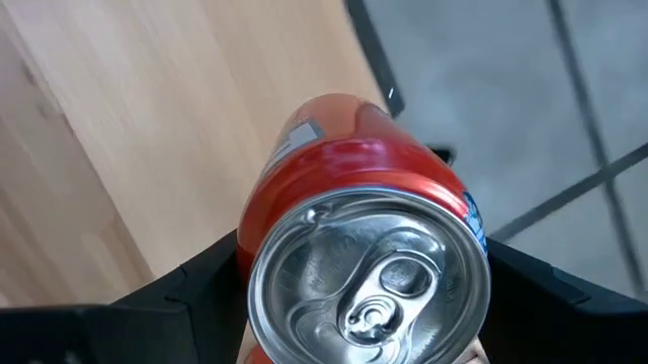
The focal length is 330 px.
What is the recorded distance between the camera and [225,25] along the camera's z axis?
0.704ft

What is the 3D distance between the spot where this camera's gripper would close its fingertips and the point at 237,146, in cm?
14.4

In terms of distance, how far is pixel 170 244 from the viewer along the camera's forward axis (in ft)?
0.724

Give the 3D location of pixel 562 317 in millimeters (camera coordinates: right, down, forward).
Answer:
(44, 26, 61)

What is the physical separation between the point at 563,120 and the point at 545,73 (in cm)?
24.0

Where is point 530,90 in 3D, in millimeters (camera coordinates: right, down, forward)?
(881, -405, 1437)

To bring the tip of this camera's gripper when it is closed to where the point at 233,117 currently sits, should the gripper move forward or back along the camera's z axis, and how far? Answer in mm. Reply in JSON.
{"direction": "forward", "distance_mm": 113}

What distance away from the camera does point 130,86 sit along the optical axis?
206mm

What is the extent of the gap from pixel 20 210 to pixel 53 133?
8.3cm

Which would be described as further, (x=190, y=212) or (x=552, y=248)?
(x=552, y=248)

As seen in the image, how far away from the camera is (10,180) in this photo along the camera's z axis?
319 mm

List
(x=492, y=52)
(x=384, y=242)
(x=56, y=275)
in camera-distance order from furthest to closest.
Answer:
(x=492, y=52) > (x=56, y=275) > (x=384, y=242)

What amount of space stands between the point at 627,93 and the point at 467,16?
94.5cm

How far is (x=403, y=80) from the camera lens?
1293 millimetres

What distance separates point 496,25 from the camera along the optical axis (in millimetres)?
1366

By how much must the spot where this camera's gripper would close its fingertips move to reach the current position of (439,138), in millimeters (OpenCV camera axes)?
(441, -201, 1246)

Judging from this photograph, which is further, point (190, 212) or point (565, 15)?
point (565, 15)

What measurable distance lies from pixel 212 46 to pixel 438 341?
21.3 centimetres

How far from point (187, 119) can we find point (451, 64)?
1337 mm

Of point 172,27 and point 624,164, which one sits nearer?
point 172,27

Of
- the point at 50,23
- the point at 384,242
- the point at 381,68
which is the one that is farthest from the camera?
the point at 381,68

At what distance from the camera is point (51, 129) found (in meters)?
0.323

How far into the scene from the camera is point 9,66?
0.310 m

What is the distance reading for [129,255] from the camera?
0.350 metres

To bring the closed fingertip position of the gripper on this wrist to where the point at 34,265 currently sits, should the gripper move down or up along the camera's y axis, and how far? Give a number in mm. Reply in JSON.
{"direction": "down", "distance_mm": 67}

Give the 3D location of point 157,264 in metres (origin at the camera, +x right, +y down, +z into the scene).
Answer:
(-0.117, 0.056, 0.221)

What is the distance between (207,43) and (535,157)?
1622 millimetres
